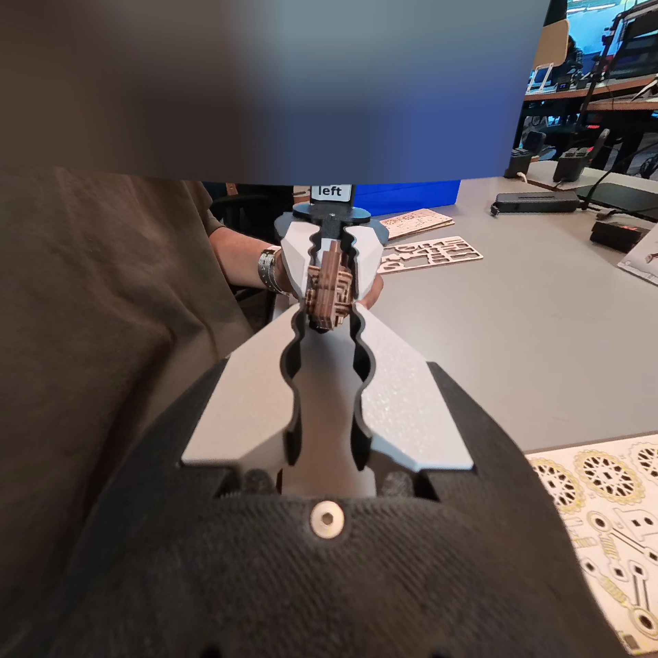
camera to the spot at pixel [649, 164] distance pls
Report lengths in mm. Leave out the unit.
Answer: 1475
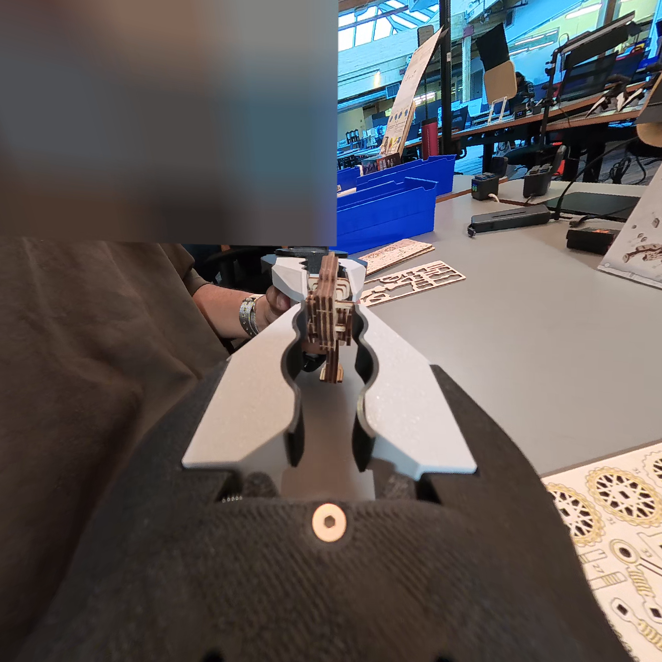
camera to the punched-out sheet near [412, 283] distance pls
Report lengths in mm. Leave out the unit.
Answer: 457
